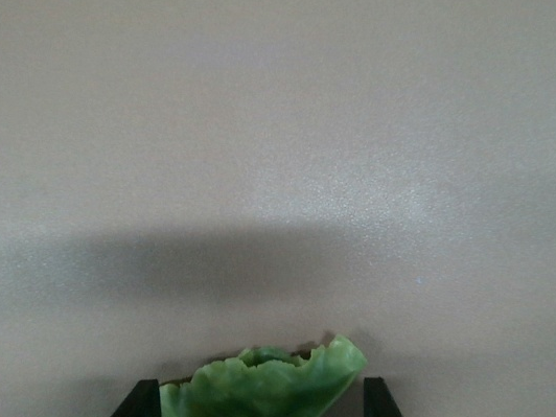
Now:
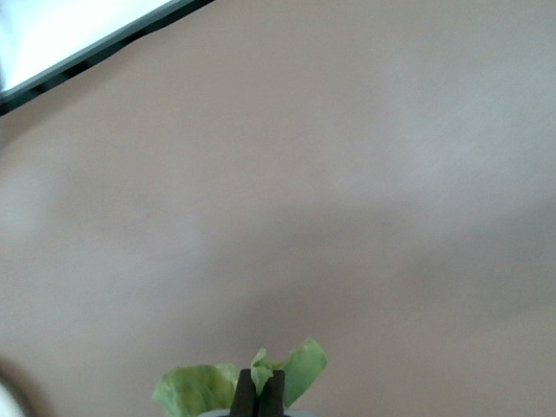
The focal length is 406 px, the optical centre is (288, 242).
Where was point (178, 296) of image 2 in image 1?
out of view
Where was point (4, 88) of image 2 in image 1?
out of view
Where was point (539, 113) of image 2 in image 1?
[162, 222]
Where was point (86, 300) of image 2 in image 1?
out of view
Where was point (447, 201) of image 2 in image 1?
out of view
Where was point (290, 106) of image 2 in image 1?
out of view
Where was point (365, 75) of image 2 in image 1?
out of view
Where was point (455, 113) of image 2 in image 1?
[6, 175]
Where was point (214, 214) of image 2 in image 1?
out of view
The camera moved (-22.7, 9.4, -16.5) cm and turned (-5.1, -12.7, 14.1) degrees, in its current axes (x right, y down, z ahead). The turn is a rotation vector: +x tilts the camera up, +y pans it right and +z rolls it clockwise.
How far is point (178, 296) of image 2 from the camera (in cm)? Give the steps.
Match in image 1: out of view, so can't triangulate
Depth by eye ≈ 43.1 cm
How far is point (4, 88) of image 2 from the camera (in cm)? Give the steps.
Match in image 1: out of view, so can't triangulate
Depth by eye ≈ 43.9 cm
